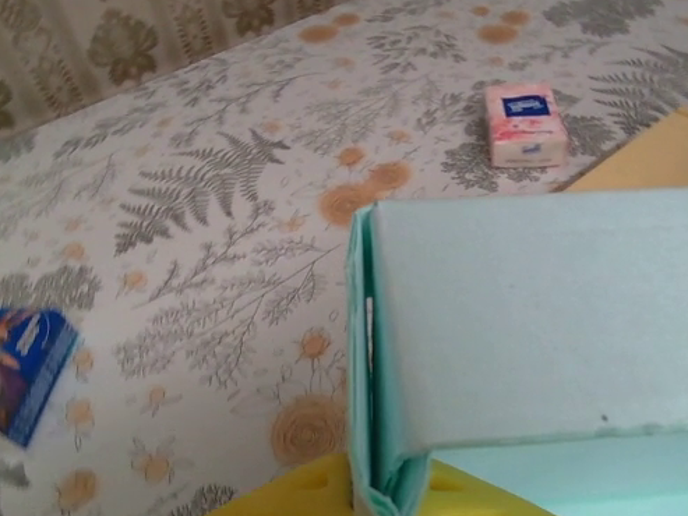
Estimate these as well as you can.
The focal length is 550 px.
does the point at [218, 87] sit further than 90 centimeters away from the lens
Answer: No.
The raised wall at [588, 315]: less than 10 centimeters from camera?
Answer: Yes.
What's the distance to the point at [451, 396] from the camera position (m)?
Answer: The camera is 0.051 meters from the point at [451, 396].
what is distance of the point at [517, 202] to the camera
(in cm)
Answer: That's 7.1 centimeters.
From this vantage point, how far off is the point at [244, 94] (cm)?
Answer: 50.5 centimeters from the camera.
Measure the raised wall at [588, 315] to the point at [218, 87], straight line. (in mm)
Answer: Around 510 millimeters, point to point.
